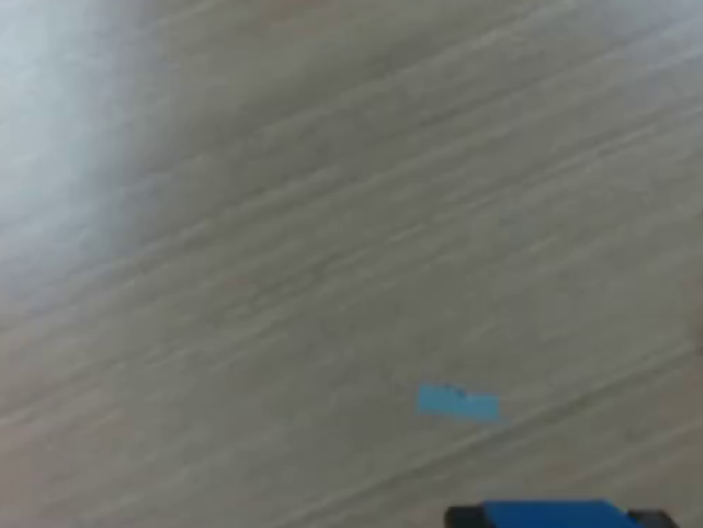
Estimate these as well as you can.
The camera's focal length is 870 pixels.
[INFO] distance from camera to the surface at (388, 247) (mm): 242
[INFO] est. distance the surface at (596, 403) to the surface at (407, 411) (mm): 54
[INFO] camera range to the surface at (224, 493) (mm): 243
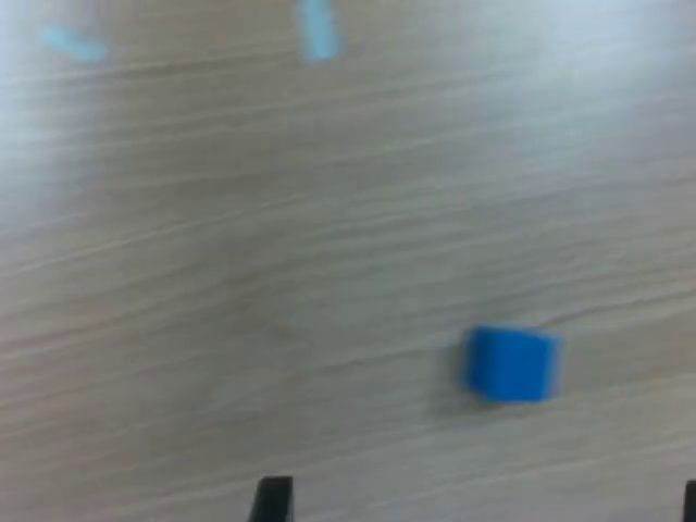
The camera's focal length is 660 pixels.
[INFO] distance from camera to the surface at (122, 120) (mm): 255
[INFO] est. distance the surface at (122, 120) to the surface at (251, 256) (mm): 71
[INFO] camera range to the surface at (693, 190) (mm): 296
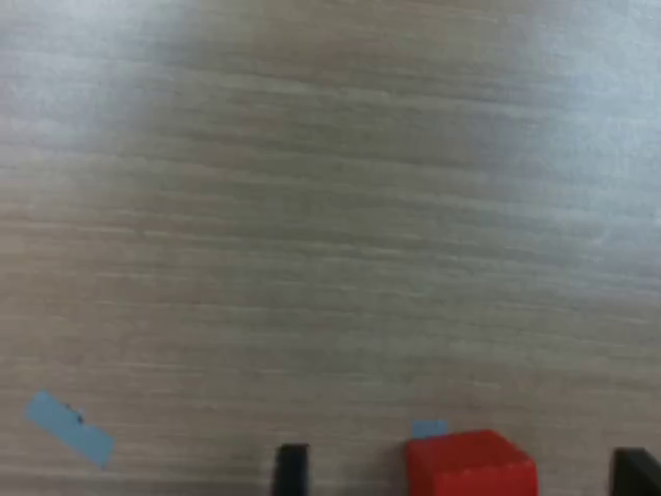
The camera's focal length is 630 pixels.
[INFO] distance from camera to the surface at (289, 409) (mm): 166
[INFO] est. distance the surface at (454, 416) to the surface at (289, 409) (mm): 45
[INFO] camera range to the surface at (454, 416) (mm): 171
